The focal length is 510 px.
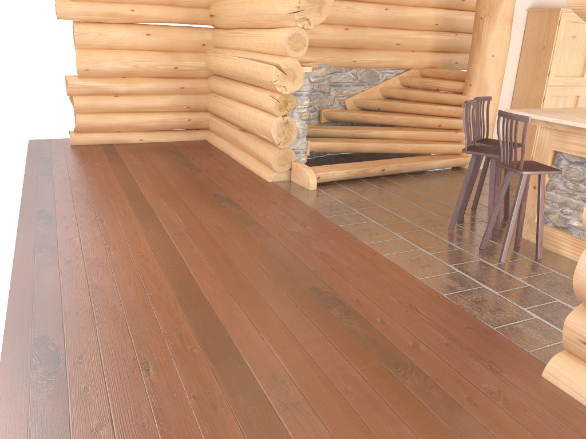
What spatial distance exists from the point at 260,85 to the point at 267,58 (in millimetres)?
408

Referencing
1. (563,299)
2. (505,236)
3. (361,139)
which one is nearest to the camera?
(563,299)

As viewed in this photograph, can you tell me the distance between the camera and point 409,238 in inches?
201

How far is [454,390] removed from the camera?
2879 mm

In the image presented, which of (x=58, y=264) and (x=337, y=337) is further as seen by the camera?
(x=58, y=264)

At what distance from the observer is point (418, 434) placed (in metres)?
2.54

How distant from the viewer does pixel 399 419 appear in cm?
264

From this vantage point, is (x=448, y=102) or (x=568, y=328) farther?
(x=448, y=102)

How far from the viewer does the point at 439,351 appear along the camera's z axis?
3.24 m

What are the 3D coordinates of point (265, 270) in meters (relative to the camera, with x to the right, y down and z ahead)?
(-0.23, 0.43, 4.27)

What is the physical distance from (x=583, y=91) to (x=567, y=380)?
6593 millimetres

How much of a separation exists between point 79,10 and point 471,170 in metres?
6.49

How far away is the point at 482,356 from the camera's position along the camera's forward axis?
3.21 m

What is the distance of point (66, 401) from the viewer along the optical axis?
267 cm

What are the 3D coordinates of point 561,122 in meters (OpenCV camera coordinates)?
(2.40, -0.87, 4.53)

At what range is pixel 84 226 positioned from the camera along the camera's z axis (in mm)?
5054

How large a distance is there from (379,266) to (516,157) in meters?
1.50

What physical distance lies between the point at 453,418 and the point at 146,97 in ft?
25.3

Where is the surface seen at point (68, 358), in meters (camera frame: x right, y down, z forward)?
(-1.34, 0.83, 3.03)

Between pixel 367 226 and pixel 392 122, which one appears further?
pixel 392 122

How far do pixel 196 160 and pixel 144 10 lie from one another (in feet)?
8.95

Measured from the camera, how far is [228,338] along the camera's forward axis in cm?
329

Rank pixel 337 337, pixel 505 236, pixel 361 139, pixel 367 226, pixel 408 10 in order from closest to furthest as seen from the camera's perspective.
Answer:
pixel 337 337, pixel 505 236, pixel 367 226, pixel 361 139, pixel 408 10
